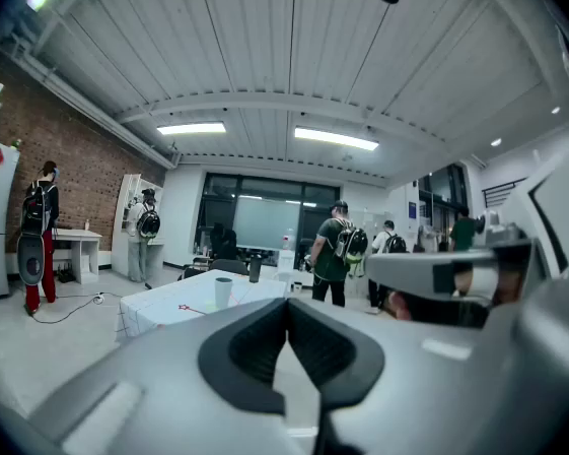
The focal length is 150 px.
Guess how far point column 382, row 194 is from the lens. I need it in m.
3.49 metres
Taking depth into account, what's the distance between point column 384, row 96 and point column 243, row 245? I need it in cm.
374 centimetres
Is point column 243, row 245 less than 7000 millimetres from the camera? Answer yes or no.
yes
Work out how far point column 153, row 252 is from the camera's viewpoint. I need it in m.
2.85 metres
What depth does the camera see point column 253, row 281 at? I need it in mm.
1020 millimetres
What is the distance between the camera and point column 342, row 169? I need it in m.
3.38 metres
